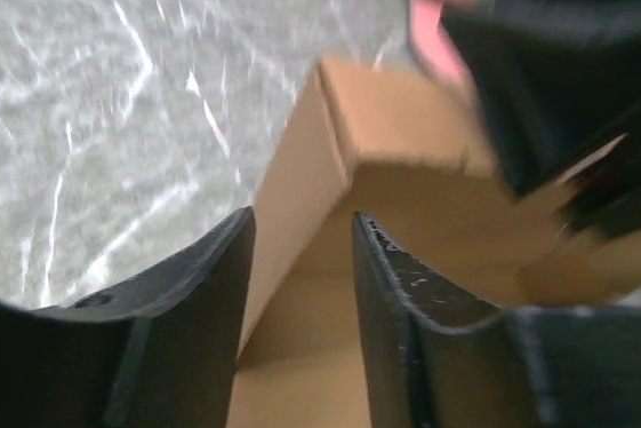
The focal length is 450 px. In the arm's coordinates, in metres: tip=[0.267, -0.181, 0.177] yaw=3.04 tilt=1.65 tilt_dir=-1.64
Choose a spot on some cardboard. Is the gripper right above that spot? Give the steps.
Cardboard: pixel (385, 145)
Where the gripper would land: (206, 377)
Gap right in the image: about 0.019 m
Gap up in the image: about 0.018 m
Image right, in the arm's axes = (cos(yaw), sin(yaw)) = (cos(3.04), sin(3.04)) = (-0.995, 0.101)
Image up, in the arm's axes = (-sin(yaw), cos(yaw)) = (-0.101, -0.995)
Move = gap right * image right + gap up * image up = 0.019 * (-0.995, 0.101) + 0.018 * (-0.101, -0.995) = (-0.021, -0.016) m
Target = tip + move = (0.267, -0.181) + (-0.021, -0.016) = (0.246, -0.197) m
Distance to move = sqrt((-0.021)^2 + (-0.016)^2) = 0.026 m
Lined up (within 0.02 m)? 0.026 >= 0.02, so no
